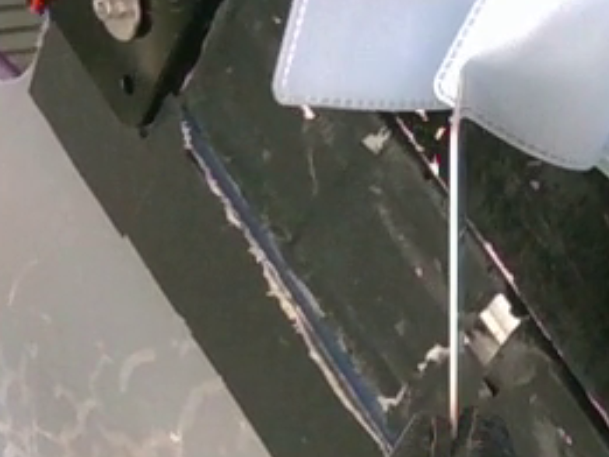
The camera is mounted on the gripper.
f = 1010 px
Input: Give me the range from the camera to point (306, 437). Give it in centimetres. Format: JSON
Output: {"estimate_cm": 30.4}
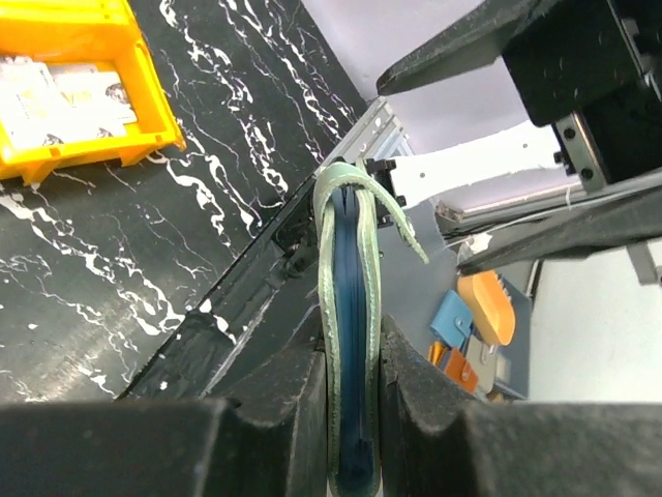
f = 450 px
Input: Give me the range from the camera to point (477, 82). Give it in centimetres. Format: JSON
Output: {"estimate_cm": 71.4}
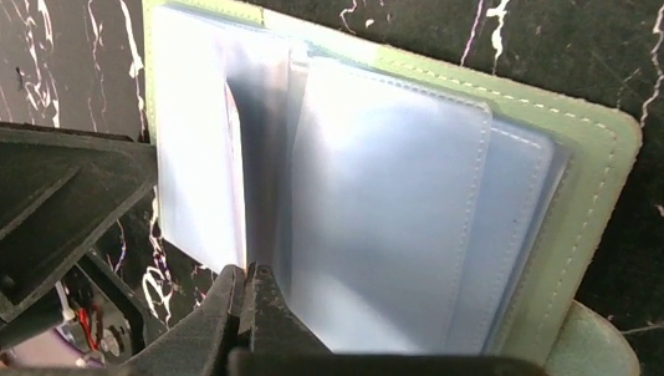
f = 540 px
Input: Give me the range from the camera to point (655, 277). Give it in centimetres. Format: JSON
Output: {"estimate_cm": 11.0}
